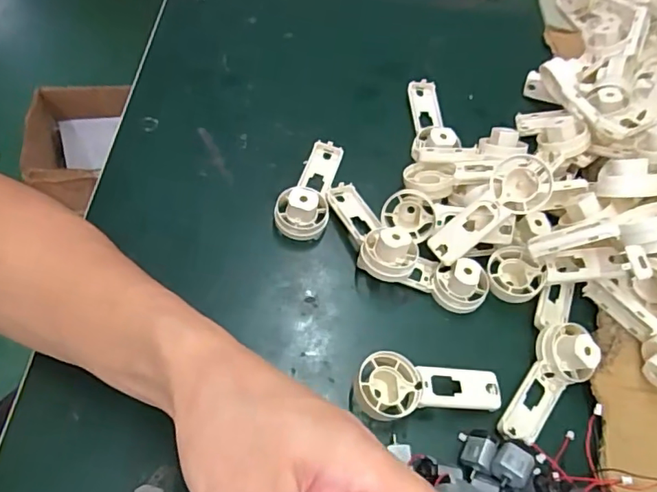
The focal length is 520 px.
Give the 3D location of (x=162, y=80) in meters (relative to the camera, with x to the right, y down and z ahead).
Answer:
(-0.148, -0.147, 0.465)

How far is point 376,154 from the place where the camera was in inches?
17.63

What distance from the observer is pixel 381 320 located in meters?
0.367

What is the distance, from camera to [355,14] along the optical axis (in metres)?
0.535

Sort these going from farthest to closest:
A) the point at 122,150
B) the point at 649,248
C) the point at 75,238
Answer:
the point at 122,150 > the point at 649,248 > the point at 75,238

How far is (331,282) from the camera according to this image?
0.376 metres

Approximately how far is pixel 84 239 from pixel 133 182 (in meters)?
0.130

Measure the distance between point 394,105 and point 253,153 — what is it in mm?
143

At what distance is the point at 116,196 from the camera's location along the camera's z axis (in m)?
0.400

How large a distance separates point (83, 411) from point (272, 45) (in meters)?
0.364

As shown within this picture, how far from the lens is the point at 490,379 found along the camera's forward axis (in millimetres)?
337

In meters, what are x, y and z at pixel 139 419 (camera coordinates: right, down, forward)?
(-0.112, 0.103, 0.309)

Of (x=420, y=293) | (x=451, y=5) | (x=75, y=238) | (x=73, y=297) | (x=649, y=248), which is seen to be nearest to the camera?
(x=73, y=297)

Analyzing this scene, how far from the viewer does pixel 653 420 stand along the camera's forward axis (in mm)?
334

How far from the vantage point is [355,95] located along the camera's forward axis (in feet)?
1.587

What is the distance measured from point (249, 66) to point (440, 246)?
25.6cm

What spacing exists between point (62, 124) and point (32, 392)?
3.154 ft

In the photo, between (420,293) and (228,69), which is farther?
(228,69)

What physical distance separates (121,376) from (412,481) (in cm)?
14.4

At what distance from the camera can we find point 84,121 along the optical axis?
1.123 metres

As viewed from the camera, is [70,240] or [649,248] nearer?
[70,240]

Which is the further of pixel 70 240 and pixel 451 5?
pixel 451 5

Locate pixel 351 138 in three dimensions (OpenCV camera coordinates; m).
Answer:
(0.020, -0.093, 0.452)
